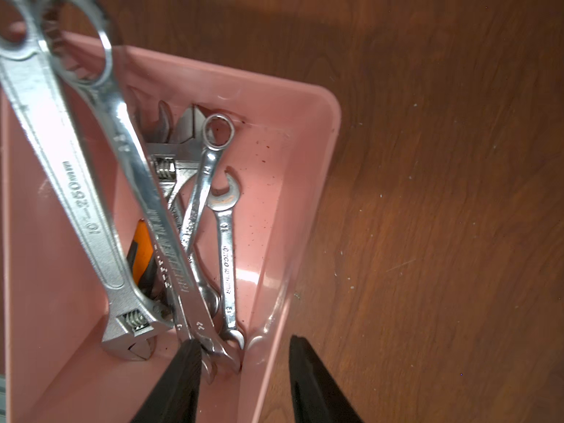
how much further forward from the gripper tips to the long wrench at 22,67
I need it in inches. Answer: The long wrench at 22,67 is 2.2 inches ahead.
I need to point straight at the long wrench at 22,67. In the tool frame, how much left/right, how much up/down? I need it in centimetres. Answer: Move the gripper 9.9 centimetres to the left and 9.4 centimetres up.
